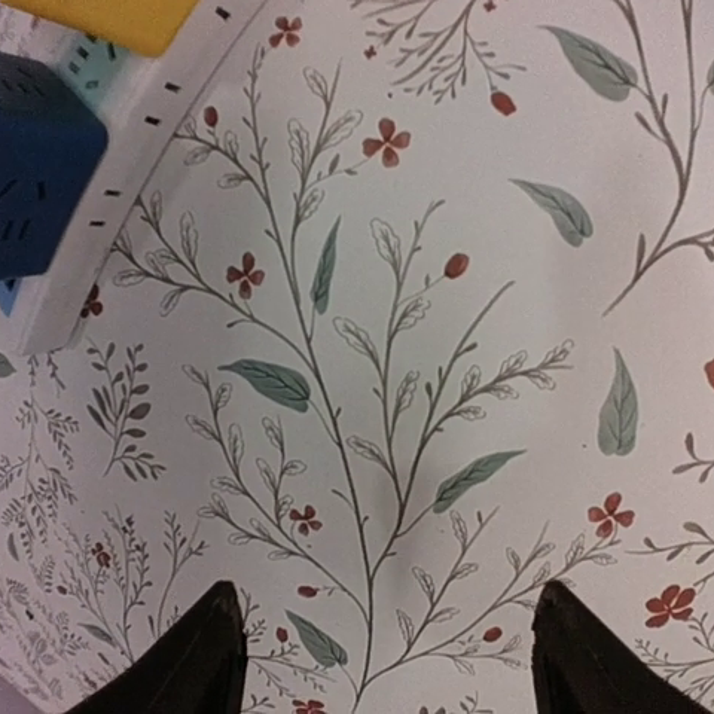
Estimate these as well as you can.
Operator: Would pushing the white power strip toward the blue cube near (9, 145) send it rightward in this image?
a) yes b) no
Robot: b
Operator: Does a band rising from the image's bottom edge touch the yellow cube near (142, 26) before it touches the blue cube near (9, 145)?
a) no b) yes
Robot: a
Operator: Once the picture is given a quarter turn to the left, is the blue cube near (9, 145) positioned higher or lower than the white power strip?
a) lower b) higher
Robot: a
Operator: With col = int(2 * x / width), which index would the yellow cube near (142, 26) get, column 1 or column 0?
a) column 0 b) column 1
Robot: a
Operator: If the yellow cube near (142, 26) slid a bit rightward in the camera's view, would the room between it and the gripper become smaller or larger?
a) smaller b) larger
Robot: a
